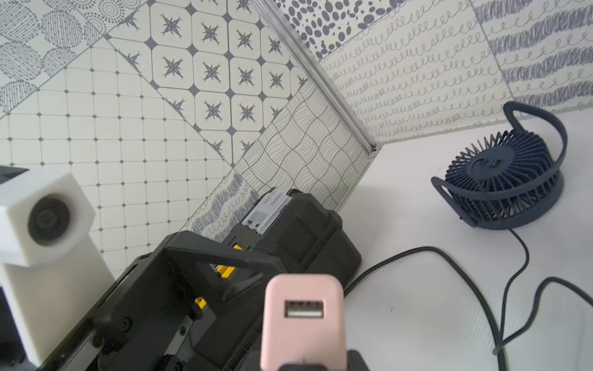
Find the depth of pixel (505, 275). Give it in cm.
35.7 cm

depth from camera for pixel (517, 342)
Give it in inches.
11.8 in

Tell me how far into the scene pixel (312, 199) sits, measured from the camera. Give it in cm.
49.7 cm

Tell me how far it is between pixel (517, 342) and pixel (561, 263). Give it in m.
0.103 m

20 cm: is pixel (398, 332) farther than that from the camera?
Yes

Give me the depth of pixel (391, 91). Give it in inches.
27.3 in

